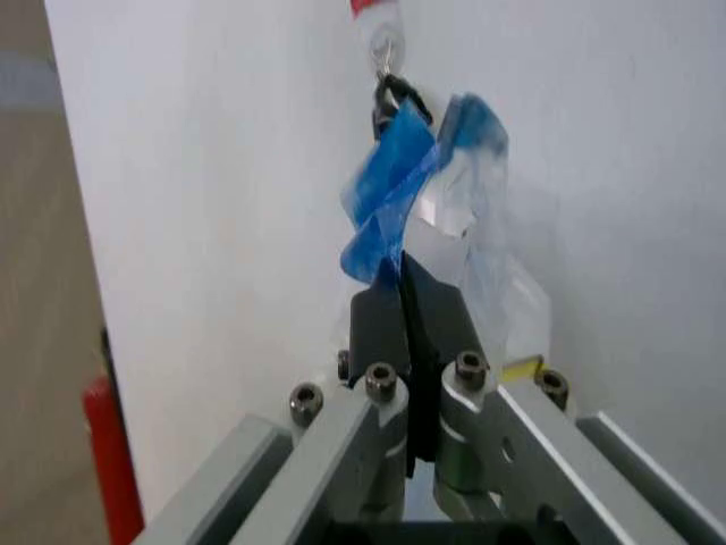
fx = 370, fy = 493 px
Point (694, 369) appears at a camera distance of 10 inches.
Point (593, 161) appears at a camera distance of 11 inches.
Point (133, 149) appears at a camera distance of 26 inches.
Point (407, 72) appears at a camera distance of 13 inches.
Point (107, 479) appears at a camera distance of 33 inches.
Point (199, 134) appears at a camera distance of 21 inches.
